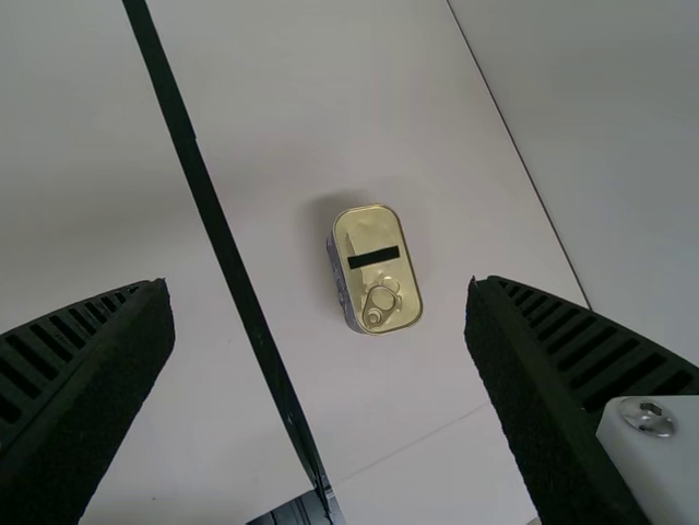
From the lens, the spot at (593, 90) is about 0.358 metres away.
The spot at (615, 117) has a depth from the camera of 0.350 metres.
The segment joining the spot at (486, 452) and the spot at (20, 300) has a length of 0.397 metres.
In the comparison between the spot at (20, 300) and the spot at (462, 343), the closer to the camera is the spot at (20, 300).
